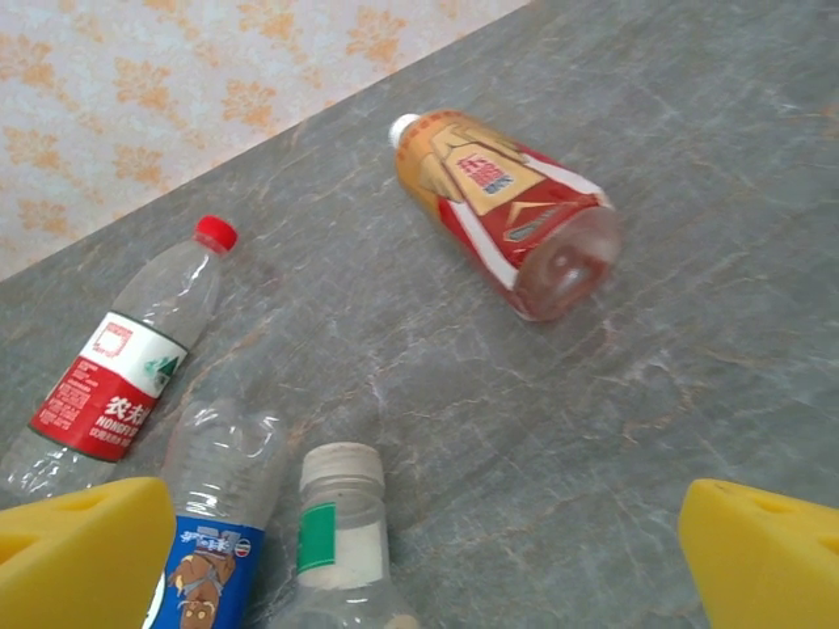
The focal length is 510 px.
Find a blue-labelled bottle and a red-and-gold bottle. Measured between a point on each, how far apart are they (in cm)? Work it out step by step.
Blue-labelled bottle: pixel (216, 526), depth ≈ 24.5 cm
Red-and-gold bottle: pixel (505, 211), depth ≈ 25.5 cm
Difference in the image plane ≈ 20.8 cm
Depth difference = 25.5 - 24.5 = 1.0 cm
Straight-line distance = sqrt(difference in the image plane^2 + depth difference^2) = sqrt(20.8^2 + 1.0^2) = 20.8 cm
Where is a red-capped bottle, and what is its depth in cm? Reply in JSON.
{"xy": [126, 374], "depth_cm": 34.2}
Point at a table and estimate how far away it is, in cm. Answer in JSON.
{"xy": [421, 565], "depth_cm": 24.3}
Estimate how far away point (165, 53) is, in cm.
45.7
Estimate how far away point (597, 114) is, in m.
0.350
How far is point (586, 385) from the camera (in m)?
0.256
